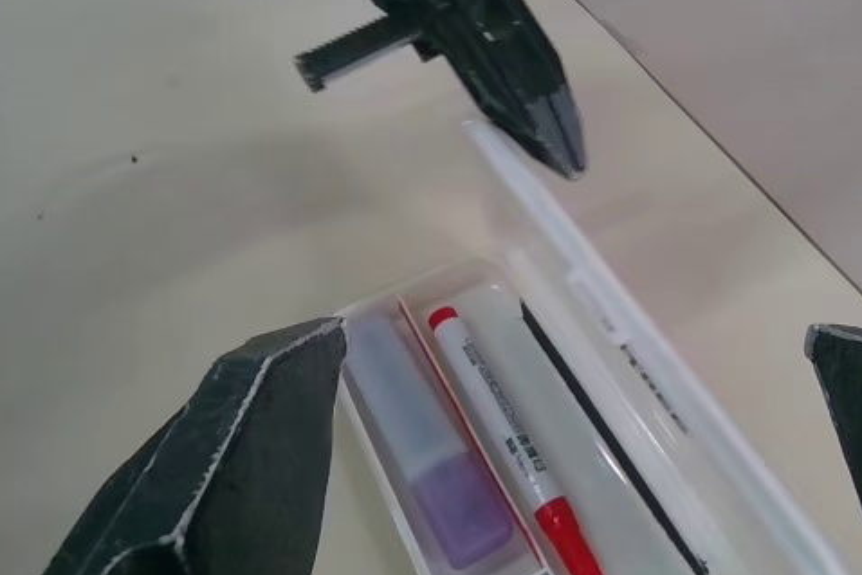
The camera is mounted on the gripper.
How wide is the purple highlighter located at x=458, y=500, so I know how far to open the claw? Answer: About 2.5 cm.
Depth reading at the red marker? Answer: About 28.9 cm.
